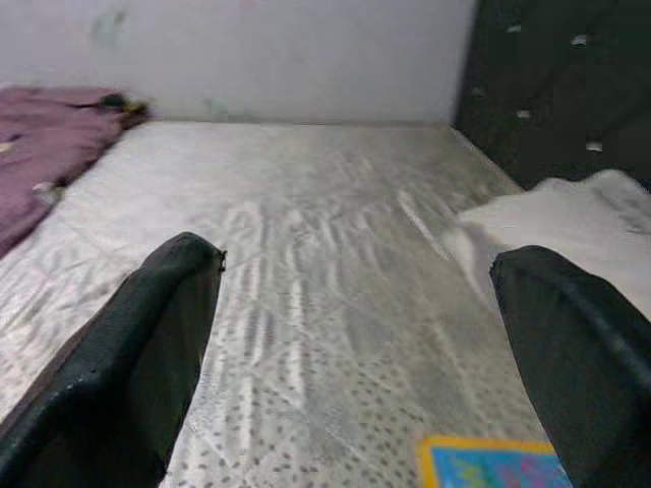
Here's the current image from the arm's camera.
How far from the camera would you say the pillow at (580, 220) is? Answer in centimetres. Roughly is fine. about 61 cm
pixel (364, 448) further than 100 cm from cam no
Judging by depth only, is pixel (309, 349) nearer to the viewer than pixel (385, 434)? no
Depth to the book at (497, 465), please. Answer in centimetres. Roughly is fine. about 46 cm
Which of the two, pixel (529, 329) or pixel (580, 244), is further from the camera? pixel (580, 244)
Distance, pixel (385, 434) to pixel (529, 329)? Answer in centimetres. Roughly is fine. about 45 cm
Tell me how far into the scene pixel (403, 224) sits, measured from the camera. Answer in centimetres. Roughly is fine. about 91 cm
